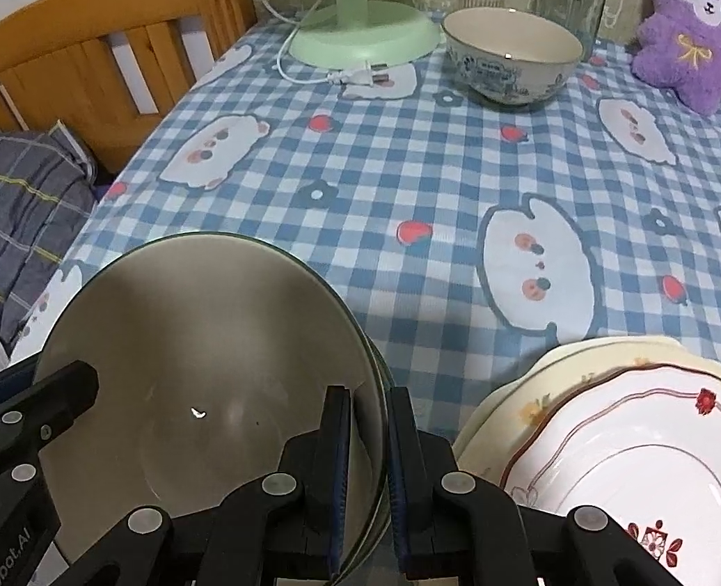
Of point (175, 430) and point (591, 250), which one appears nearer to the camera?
point (175, 430)

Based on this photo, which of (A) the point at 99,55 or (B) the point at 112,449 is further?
(A) the point at 99,55

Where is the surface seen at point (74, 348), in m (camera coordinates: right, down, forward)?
(-0.104, 0.020, 0.130)

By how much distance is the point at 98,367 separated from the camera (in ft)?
0.450

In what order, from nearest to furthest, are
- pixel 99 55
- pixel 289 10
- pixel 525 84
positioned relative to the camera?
pixel 525 84 < pixel 289 10 < pixel 99 55

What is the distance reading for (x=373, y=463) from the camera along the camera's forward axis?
105 mm

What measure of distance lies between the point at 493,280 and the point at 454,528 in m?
0.195

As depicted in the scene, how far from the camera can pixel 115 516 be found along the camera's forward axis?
12.1 cm

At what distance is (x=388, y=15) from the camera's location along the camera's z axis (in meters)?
0.420

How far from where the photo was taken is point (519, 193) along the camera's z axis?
285mm

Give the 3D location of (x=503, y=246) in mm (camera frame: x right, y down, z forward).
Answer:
(91, -30, 261)

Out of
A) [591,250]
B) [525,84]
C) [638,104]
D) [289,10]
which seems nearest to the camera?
[591,250]

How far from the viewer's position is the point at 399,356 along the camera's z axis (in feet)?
0.743

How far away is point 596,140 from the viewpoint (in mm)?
314

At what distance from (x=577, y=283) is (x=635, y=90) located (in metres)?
0.311

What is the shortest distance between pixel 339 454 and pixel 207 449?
94 millimetres

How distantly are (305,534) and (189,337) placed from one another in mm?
104

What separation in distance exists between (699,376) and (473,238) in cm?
16.1

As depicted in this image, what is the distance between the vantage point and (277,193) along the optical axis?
0.299 metres

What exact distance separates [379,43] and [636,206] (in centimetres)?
29.0

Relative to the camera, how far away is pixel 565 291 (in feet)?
0.783

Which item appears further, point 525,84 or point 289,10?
point 289,10

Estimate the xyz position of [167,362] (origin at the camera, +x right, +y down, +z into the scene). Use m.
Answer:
(-0.075, 0.027, 0.154)
